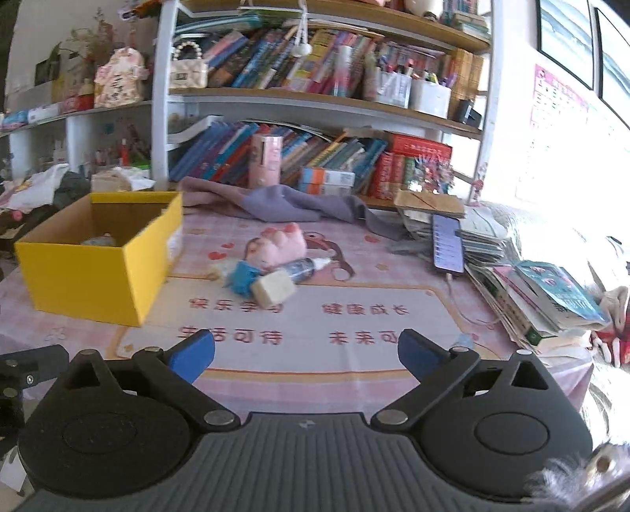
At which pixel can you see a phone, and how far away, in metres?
[446, 244], 0.581 metres

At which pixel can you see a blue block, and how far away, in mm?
[243,278], 422 mm

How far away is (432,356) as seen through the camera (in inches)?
3.65

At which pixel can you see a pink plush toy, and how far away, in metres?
(282,244), 0.472 metres

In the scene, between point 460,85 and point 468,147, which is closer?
point 460,85

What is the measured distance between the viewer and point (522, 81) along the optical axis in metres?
0.822

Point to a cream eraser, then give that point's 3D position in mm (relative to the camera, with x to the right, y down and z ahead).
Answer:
(273, 291), at (-44, 40, 405)

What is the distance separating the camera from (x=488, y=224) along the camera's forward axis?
0.645 meters

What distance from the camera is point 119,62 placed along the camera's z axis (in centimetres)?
54.9

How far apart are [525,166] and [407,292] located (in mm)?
1104

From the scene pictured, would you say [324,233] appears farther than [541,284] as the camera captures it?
Yes

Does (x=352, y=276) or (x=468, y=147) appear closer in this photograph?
(x=352, y=276)

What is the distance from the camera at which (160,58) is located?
0.568m

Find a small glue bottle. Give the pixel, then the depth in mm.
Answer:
(304, 268), 475 mm

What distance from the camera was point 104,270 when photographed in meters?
0.295

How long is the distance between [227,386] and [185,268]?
26.4 centimetres

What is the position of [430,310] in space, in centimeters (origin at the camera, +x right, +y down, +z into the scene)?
(20.7, 7.9, 44.9)

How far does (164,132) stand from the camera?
0.676 metres

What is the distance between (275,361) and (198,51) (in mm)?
782

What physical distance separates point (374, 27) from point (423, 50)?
0.160m

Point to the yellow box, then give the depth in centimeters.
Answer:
(97, 276), 29.8 centimeters

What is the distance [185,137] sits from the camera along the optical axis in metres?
0.725

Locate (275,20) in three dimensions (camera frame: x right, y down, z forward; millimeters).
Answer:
(-82, -651, 587)
